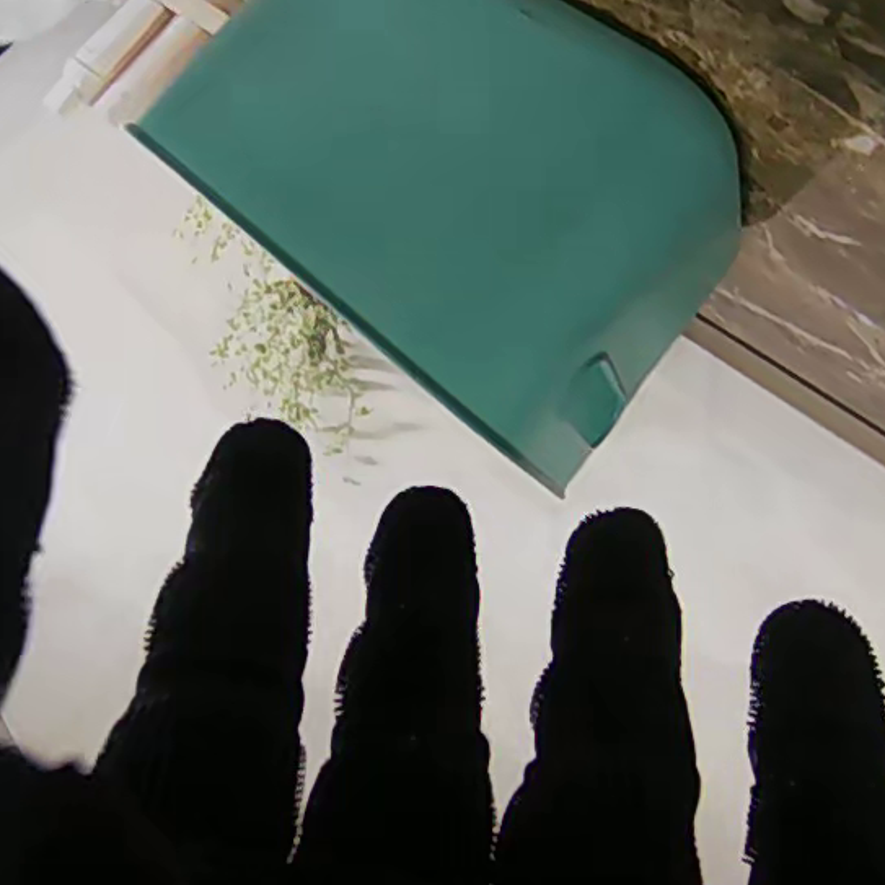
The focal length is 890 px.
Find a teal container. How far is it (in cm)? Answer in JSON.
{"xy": [466, 157], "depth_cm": 32.7}
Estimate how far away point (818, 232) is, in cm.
34.8
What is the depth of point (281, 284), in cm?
82.6
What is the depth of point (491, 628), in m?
0.65
